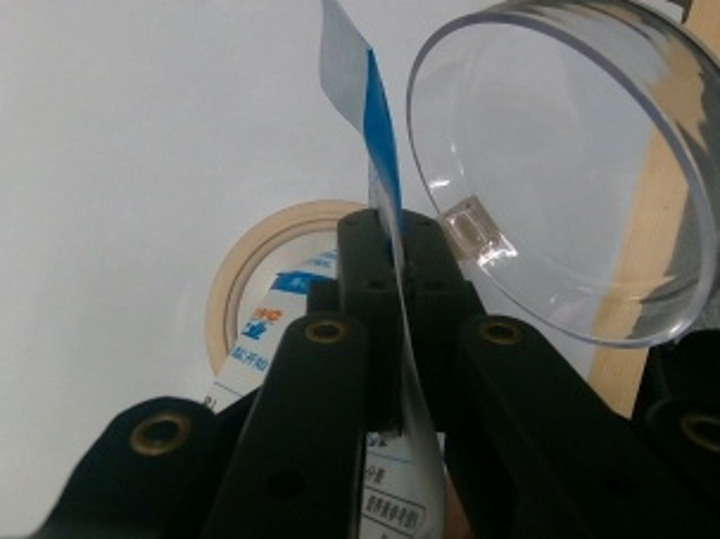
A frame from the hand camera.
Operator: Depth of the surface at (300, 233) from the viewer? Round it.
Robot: It's roughly 16 cm from the lens.
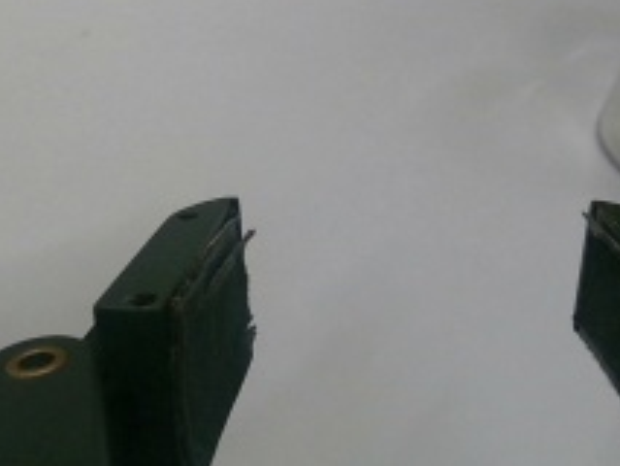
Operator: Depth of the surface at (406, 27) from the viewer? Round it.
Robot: It's roughly 33 cm from the lens.
